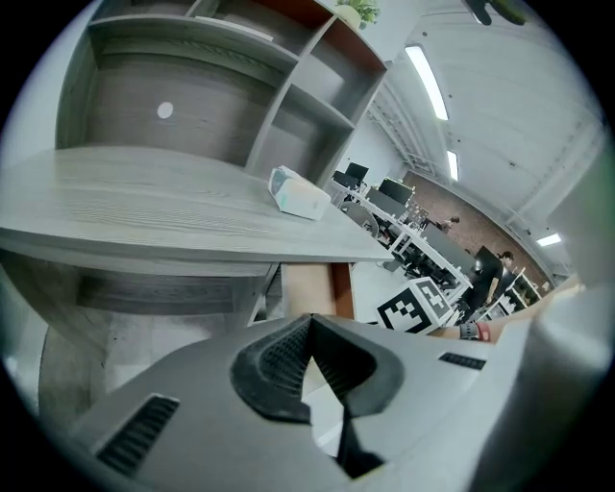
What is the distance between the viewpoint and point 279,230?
183mm

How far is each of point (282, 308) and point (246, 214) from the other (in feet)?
0.487

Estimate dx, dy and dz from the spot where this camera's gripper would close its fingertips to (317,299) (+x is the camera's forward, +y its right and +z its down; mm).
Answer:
(205, 16, 71)

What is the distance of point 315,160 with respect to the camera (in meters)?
0.509

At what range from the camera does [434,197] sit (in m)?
3.322

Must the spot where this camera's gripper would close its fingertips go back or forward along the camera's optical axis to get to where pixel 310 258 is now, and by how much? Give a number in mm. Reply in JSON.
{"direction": "forward", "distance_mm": 64}

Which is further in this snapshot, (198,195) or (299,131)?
(299,131)

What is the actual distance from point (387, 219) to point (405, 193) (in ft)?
1.636

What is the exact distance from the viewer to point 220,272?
0.170 meters

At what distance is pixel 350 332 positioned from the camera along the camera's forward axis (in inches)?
2.98

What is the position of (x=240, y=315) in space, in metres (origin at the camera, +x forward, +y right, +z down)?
(0.356, -0.183, 0.197)

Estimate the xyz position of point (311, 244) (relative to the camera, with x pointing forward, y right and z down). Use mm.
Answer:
(192, 6, 0)

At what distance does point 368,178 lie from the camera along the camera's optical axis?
3.727 metres

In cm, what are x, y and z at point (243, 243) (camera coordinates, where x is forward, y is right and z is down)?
(13.2, -6.1, -0.1)

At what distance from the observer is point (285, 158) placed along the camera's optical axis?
0.468m

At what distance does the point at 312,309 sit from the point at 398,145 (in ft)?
15.009

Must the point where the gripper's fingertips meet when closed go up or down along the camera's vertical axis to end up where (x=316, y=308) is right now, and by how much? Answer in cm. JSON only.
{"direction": "down", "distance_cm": 9.1}

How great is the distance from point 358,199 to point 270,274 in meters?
2.632

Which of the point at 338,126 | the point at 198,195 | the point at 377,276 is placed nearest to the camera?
the point at 198,195

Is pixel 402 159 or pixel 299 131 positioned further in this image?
pixel 402 159

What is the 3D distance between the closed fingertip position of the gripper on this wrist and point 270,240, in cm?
8.8

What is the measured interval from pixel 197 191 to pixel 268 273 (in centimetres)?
15.9

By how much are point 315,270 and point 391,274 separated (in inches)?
90.29

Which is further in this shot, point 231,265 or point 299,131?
point 299,131

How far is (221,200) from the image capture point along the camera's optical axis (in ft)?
0.582

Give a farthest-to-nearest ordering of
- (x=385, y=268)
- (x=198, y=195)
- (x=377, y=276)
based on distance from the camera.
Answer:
(x=385, y=268) → (x=377, y=276) → (x=198, y=195)

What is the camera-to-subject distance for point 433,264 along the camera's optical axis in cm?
209.3
